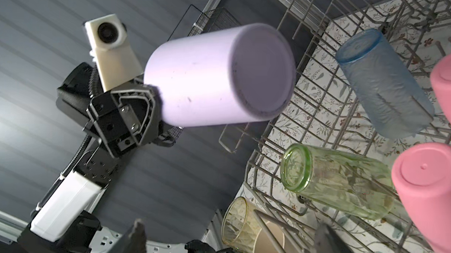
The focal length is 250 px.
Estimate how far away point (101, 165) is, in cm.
37.4
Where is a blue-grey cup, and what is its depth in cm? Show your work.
Location: (385, 85)
Edge pixels: (353, 36), (414, 134)
Size in pixels = sqrt((414 - 353)^2 + (134 - 36)^2) = 115 px
Real size ≈ 15.6 cm
Depth = focal length * real size / size in pixels = 250 * 15.6 / 115 = 33.9 cm
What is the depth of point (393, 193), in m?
0.342
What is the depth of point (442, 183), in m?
0.206
